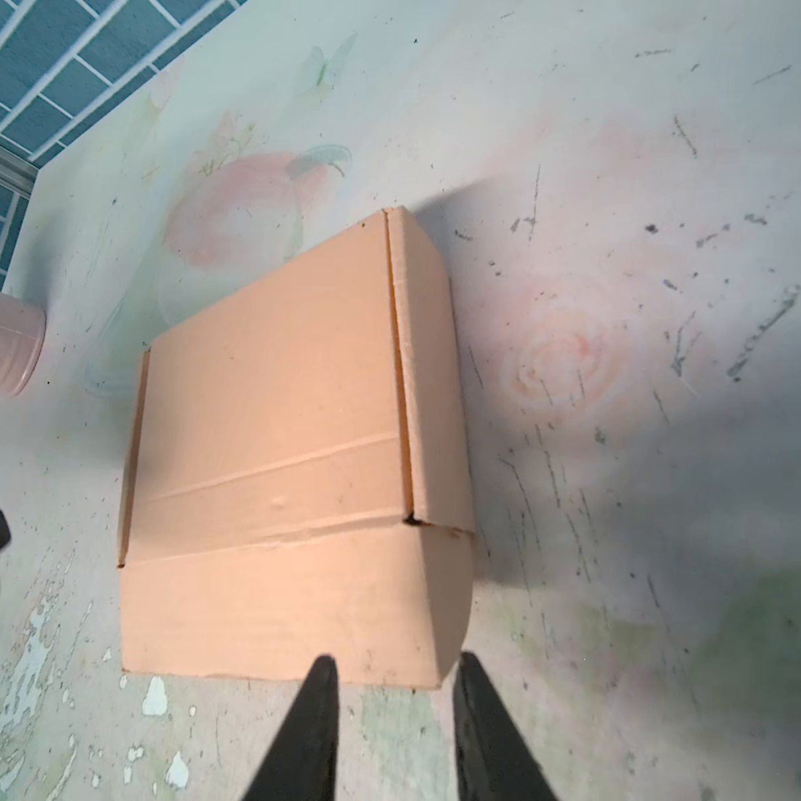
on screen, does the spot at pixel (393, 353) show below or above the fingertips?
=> above
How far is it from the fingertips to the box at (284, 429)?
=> 3.4 inches
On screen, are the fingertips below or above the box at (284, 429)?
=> below
